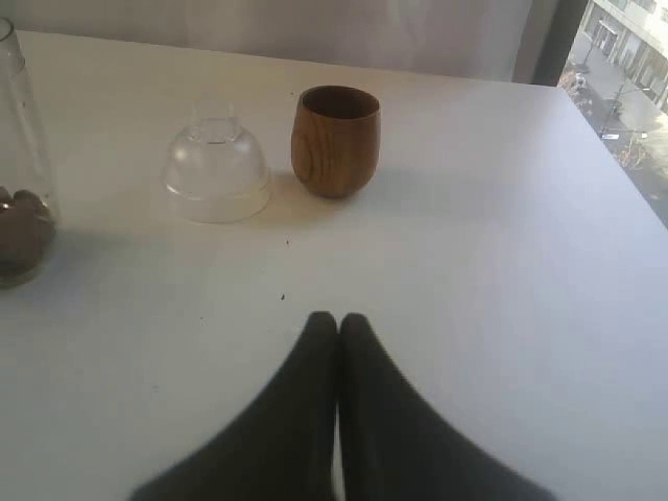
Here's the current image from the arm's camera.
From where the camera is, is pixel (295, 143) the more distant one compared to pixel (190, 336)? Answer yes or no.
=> yes
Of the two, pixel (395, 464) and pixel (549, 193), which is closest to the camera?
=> pixel (395, 464)
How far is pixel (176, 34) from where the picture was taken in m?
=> 0.699 meters
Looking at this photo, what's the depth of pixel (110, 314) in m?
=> 0.318 meters
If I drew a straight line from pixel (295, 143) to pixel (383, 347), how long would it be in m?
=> 0.186 meters
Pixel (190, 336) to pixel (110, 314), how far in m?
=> 0.054 meters
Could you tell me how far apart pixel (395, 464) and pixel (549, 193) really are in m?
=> 0.460 meters
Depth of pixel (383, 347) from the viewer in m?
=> 0.314 meters
